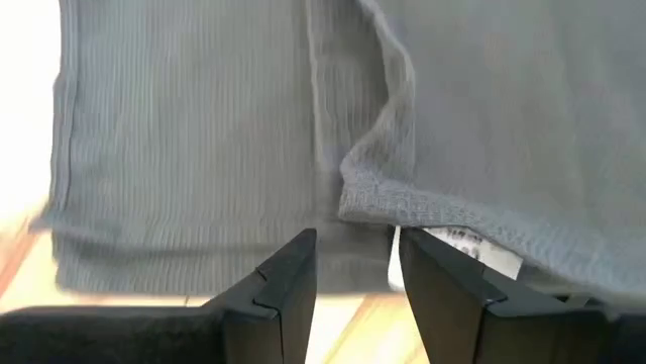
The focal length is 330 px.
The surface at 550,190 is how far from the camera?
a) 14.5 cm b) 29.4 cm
a)
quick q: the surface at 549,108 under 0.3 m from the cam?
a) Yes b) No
a)
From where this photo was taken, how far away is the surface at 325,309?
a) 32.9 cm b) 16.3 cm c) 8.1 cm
b)
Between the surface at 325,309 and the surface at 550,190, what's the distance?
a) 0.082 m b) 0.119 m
b)
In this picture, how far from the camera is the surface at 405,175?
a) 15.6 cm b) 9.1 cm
a)
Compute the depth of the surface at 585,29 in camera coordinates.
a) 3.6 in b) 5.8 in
b)
